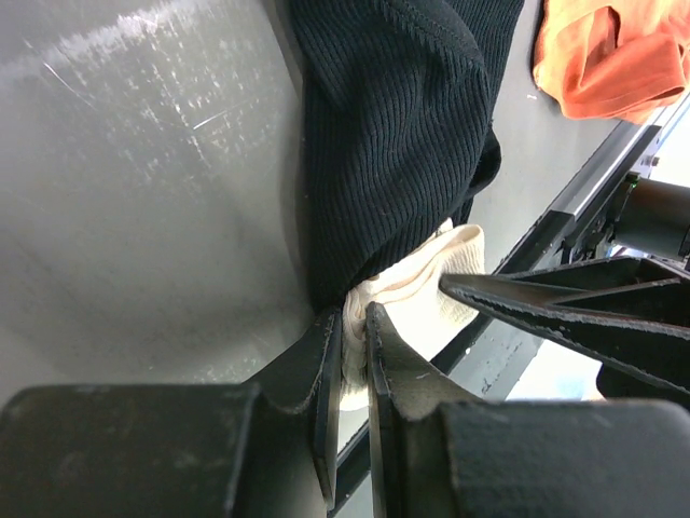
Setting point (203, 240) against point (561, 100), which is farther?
point (561, 100)

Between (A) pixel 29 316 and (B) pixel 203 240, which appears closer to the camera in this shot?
(A) pixel 29 316

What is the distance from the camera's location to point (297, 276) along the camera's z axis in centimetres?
13.7

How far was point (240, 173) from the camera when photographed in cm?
10.9

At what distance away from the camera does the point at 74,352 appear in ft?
0.309

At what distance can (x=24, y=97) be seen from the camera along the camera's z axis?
7.3 centimetres

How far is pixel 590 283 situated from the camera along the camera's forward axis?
16.7cm

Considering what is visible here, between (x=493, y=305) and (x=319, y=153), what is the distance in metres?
0.082

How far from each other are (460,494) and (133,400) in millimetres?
27

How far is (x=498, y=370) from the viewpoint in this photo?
12.51 inches

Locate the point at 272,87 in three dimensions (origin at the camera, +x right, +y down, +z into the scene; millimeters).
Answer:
(-20, -43, 106)

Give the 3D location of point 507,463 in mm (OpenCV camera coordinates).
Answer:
(11, 15, 30)

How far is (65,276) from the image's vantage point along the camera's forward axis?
8.7 centimetres

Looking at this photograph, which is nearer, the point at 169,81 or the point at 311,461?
the point at 311,461

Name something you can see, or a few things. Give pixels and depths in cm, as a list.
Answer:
- bench (140, 194): 9.3 cm

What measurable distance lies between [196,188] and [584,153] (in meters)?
0.291

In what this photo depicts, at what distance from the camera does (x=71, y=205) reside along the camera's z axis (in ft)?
0.275

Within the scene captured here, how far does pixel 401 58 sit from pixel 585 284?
0.116 meters
